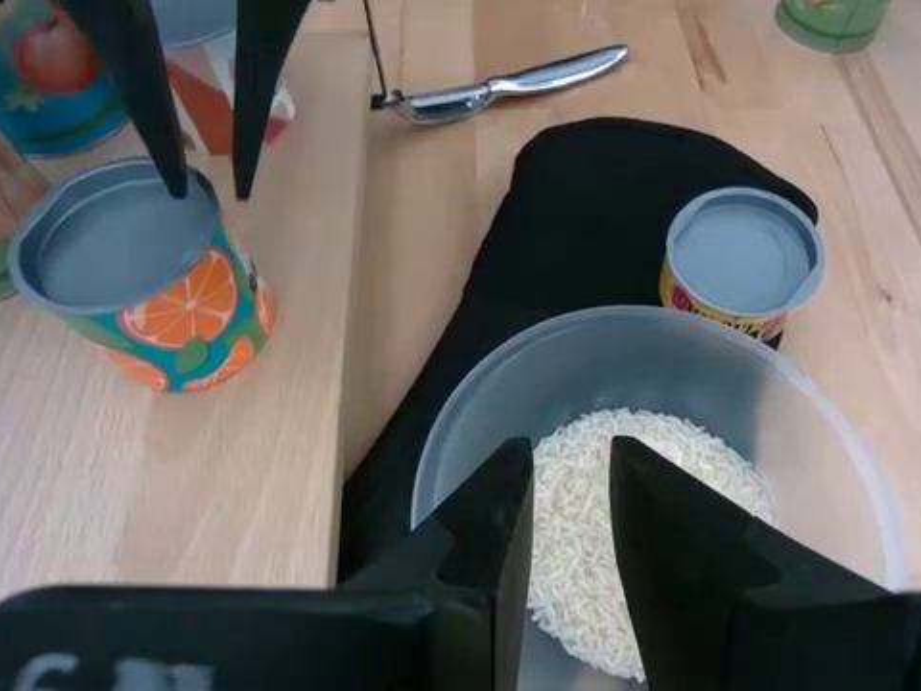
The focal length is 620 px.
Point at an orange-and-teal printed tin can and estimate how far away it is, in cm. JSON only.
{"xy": [131, 265], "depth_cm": 20.3}
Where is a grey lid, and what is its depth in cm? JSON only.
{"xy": [745, 246], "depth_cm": 27.0}
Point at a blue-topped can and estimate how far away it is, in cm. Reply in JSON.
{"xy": [8, 47], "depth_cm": 24.8}
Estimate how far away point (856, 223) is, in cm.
33.9
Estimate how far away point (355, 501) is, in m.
0.248
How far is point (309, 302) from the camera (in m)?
0.256
